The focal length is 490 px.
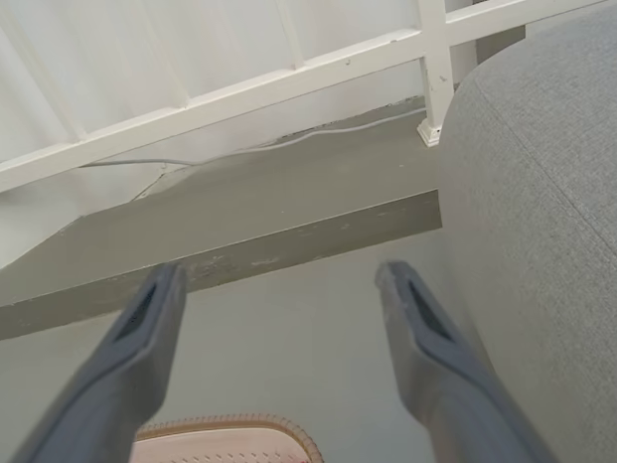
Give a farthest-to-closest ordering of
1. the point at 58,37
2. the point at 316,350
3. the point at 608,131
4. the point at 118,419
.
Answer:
the point at 58,37, the point at 316,350, the point at 608,131, the point at 118,419

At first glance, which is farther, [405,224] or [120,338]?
[405,224]

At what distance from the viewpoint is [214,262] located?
0.781 metres

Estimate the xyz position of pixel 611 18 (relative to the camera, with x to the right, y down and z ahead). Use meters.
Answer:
(0.230, -0.162, 0.388)

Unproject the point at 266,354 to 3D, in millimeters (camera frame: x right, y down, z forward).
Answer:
(-57, 170, 664)

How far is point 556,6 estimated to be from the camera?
722 millimetres

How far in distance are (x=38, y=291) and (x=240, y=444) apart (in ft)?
1.845

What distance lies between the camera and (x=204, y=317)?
2.465 ft

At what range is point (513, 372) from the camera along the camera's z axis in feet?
1.165

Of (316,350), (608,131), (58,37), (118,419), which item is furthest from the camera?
(58,37)

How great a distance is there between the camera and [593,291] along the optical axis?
0.253m

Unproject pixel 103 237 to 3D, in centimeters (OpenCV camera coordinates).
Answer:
(-39.3, 1.3, 90.5)

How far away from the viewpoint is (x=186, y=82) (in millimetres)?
988

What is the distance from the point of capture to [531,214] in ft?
1.024

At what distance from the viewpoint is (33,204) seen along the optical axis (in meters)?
0.935

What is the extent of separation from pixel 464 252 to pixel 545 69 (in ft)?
0.526

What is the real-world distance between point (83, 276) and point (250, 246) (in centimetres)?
30.4

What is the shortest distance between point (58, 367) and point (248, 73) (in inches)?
25.96

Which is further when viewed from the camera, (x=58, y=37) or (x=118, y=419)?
(x=58, y=37)

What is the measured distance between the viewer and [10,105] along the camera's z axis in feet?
2.819

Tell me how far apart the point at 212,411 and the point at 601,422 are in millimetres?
480

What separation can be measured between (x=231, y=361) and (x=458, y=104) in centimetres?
44.0

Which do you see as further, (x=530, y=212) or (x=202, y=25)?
(x=202, y=25)
